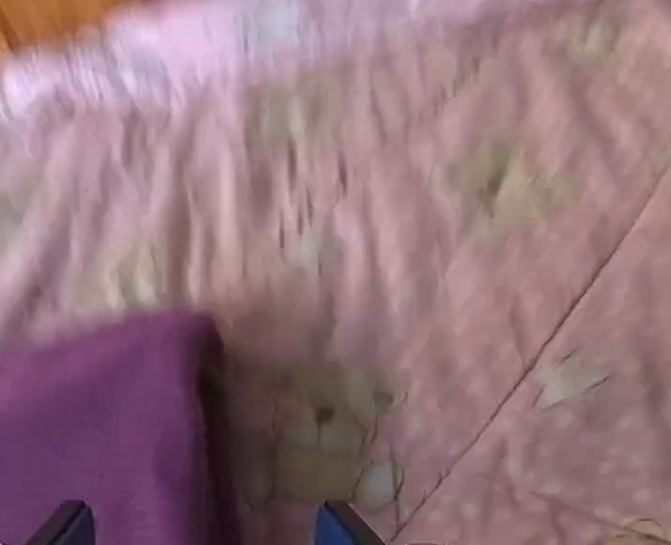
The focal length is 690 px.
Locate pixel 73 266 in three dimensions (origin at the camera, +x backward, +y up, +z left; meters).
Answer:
(-0.325, 0.005, 0.127)

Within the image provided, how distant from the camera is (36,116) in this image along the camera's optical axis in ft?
1.322

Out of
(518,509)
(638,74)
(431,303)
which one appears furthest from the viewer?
(638,74)

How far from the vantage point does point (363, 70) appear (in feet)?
1.235

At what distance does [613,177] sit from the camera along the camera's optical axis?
293 mm

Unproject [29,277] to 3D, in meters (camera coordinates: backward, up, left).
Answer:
(-0.326, 0.000, 0.151)

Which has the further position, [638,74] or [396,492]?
[638,74]

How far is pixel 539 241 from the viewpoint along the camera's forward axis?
27.9 cm

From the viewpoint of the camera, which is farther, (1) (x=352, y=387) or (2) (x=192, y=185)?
(2) (x=192, y=185)

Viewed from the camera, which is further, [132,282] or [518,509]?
[132,282]

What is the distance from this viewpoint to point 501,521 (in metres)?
0.211

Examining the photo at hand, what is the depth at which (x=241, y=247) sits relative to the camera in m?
0.310

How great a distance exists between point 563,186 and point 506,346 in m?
0.086

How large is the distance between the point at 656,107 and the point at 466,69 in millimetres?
102

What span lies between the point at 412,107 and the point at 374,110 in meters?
0.019

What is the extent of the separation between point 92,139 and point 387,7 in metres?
0.185

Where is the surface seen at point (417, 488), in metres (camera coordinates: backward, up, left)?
(-0.224, -0.070, -0.029)

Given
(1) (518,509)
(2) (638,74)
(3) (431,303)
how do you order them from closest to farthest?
(1) (518,509) < (3) (431,303) < (2) (638,74)

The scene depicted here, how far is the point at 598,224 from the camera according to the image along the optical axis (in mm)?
280

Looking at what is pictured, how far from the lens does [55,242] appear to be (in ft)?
1.110

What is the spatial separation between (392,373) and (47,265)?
0.606ft

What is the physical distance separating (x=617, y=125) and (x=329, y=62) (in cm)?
16.2

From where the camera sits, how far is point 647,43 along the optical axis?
348 mm
